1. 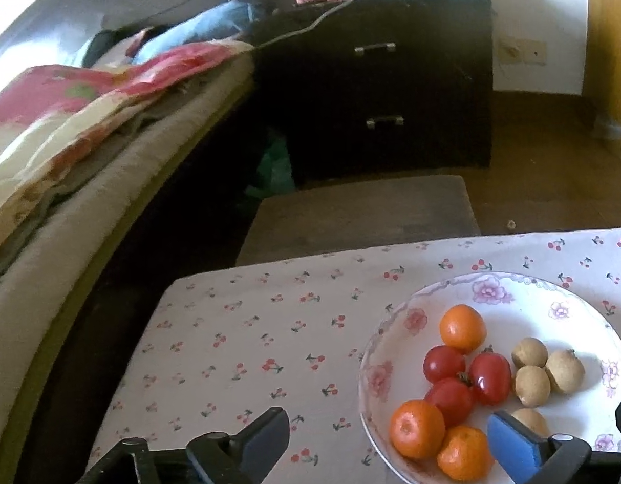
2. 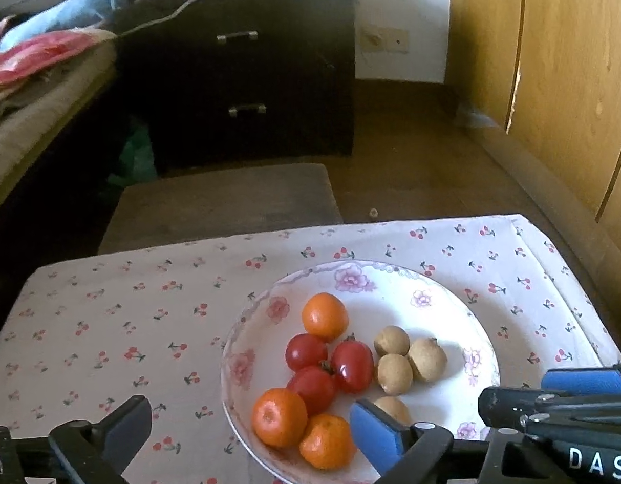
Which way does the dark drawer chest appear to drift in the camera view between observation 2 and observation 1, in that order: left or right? right
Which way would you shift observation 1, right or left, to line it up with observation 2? left
